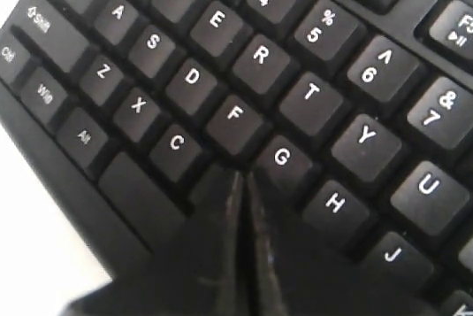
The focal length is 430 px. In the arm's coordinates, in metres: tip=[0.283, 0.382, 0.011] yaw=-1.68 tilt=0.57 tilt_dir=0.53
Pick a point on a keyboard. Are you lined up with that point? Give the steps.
Keyboard: at (181, 44)
Going straight down, the gripper lands at: (251, 221)
Gap right in the image ≈ -0.026 m
Gap up in the image ≈ 0.054 m
Image right, in the arm's axes = (cos(yaw), sin(yaw)) = (cos(-1.68), sin(-1.68)) = (-0.109, -0.994)
Image up, in the arm's axes = (-sin(yaw), cos(yaw)) = (0.994, -0.109)
Move = gap right * image right + gap up * image up = -0.026 * (-0.109, -0.994) + 0.054 * (0.994, -0.109) = (0.057, 0.020) m
Target = tip + move = (0.283, 0.382) + (0.057, 0.020) = (0.340, 0.402) m
Length of the move = sqrt(0.057^2 + 0.020^2) = 0.060 m
Lined up (within 0.02 m)? 0.060 >= 0.02, so no
